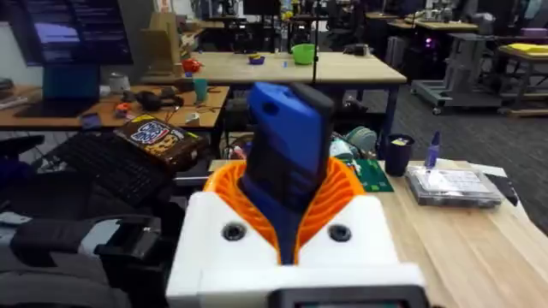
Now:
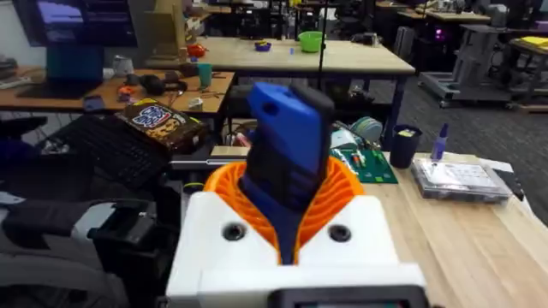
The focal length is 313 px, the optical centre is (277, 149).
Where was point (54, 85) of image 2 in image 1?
[51, 104]
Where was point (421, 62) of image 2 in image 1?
[412, 71]
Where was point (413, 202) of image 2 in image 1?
[408, 209]
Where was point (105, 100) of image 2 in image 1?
[102, 117]
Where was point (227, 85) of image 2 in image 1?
[222, 99]
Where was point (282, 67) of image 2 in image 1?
[276, 79]
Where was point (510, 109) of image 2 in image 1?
[502, 114]
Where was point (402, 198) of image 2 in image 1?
[397, 206]
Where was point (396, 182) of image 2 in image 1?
[392, 190]
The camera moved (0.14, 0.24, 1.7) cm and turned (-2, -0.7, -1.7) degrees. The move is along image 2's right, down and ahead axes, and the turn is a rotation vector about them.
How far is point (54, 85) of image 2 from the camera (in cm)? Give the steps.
In image 1: (51, 104)
Lens distortion: small
Corrected for the turn = (51, 104) rotated by (2, 0.7, 1.7) degrees = (57, 87)
Shift in x = 57 - 54 = 3 px, too small to triangulate
Depth by eye ≈ 153.8 cm
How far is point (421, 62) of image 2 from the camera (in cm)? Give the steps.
In image 1: (412, 71)
Lens distortion: small
Corrected for the turn = (412, 71) rotated by (2, 0.7, 1.7) degrees = (420, 63)
Shift in x = 420 - 421 = -1 px, too small to triangulate
Depth by eye ≈ 402.0 cm
